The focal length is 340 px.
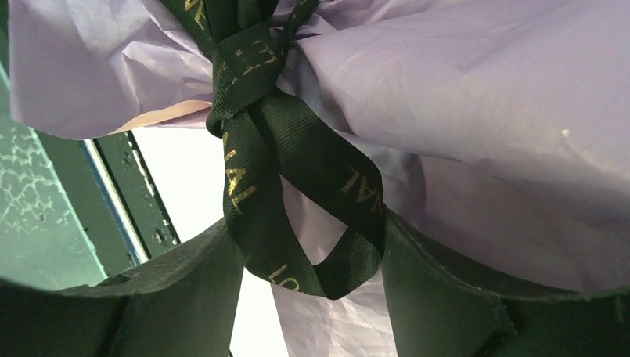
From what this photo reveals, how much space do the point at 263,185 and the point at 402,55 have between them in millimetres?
63

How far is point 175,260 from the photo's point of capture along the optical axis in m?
0.087

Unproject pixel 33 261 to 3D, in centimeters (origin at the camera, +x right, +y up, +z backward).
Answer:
(-34.0, -10.0, -40.4)

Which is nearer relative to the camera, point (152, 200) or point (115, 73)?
point (115, 73)

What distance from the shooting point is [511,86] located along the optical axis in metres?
0.069

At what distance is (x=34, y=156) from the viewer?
32.5 centimetres

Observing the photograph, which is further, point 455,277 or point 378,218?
point 378,218

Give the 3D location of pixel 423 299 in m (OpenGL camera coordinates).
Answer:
(0.029, -0.032, -0.089)

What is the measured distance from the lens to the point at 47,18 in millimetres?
199

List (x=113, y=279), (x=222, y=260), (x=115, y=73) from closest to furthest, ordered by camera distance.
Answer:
(x=113, y=279) < (x=222, y=260) < (x=115, y=73)

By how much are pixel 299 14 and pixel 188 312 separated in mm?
107

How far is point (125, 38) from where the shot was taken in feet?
0.611

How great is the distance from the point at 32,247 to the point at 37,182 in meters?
0.107

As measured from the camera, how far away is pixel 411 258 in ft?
0.324

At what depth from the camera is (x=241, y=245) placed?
0.126 meters

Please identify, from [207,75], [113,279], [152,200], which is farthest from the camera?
[152,200]

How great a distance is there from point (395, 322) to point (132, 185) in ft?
0.808

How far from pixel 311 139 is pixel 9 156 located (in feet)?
1.277

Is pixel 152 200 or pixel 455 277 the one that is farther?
pixel 152 200

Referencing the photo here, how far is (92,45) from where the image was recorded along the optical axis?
197mm

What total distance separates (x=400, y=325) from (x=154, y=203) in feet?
0.758

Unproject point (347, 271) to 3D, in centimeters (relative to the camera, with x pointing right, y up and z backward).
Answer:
(1.4, -4.0, -14.7)

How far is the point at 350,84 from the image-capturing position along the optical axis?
103mm
